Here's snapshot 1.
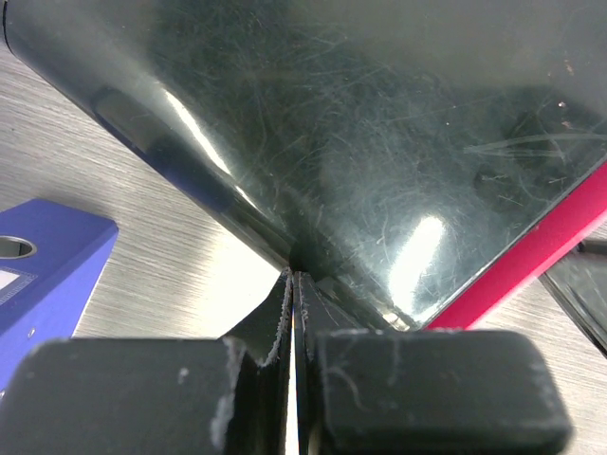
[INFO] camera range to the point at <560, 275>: 17 cm
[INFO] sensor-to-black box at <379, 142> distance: 14 cm
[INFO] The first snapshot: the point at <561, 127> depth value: 14 cm
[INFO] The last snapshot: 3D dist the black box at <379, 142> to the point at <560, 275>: 11 cm
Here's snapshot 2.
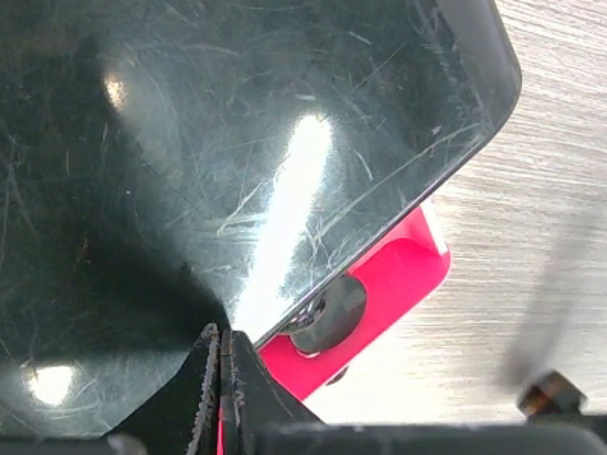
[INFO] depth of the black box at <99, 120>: 11 cm
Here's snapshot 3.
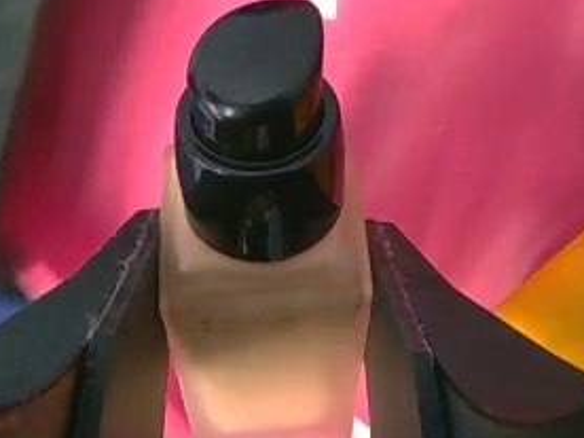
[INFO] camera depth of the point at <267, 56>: 10 cm
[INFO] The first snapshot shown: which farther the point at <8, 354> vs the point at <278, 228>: The point at <8, 354>
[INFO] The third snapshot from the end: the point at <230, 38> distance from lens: 12 cm
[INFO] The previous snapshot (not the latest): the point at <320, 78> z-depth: 13 cm
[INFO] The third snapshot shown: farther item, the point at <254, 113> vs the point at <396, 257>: The point at <396, 257>
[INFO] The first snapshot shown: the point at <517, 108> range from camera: 14 cm
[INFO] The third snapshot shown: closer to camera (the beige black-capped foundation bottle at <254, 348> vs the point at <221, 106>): The point at <221, 106>
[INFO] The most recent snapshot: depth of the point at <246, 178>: 11 cm
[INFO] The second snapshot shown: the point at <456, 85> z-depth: 14 cm
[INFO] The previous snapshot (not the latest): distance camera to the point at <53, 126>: 11 cm
